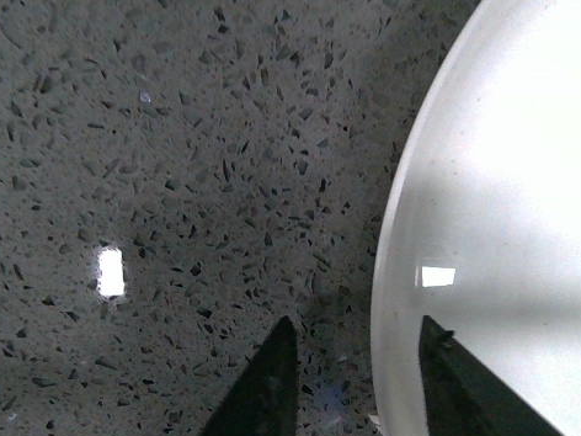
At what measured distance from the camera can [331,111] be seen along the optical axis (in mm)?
100

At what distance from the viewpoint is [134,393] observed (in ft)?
0.330

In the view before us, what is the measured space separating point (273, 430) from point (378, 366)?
1.53 inches

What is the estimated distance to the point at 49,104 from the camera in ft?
0.301

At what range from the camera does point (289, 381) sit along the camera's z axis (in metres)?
0.084

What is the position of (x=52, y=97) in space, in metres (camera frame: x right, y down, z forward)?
(-0.044, -0.022, 0.092)

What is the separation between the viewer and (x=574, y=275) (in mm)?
111

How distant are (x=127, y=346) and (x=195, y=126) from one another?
4.6 centimetres

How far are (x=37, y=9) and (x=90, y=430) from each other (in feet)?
0.268

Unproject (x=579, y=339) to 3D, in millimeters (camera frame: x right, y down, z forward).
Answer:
(69, 29, 114)

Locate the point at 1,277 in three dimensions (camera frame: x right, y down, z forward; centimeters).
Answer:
(-5.5, 1.1, 9.4)

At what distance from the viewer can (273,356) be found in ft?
0.280

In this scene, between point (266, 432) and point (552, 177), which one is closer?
point (266, 432)

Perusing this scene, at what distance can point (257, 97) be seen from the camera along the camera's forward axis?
98 mm

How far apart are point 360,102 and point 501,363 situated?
0.068 meters

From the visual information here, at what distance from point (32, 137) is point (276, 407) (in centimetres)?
6.6

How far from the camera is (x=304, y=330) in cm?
10.5

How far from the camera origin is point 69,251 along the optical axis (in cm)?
9.5

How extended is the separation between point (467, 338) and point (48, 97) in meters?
0.099

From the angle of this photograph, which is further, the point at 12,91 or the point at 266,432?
the point at 12,91

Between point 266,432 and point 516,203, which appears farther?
point 516,203
